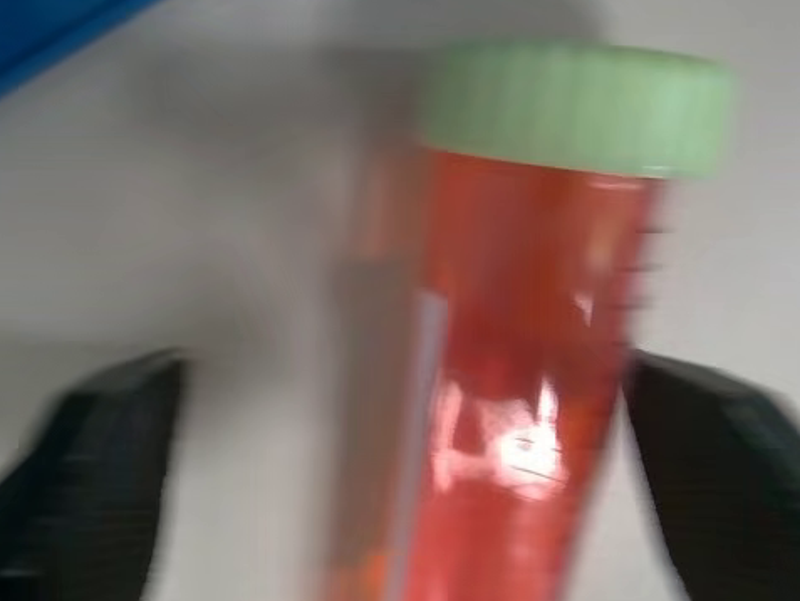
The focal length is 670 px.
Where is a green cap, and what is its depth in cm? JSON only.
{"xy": [562, 104], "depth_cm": 7.4}
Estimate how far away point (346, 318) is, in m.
0.107
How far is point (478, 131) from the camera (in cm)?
7.7
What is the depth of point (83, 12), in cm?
8.8
